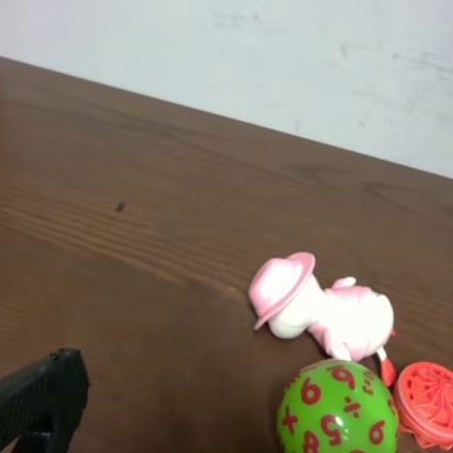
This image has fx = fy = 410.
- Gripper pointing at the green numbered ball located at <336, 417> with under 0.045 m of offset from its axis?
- No.
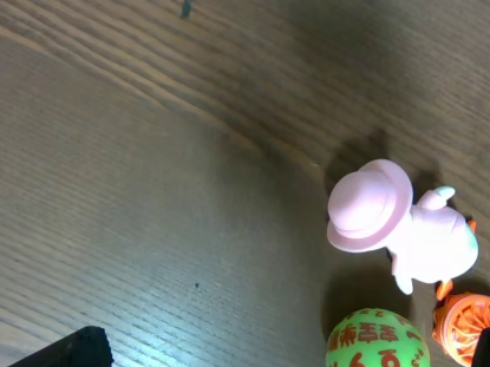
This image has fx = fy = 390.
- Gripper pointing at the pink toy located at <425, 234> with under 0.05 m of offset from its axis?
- No.
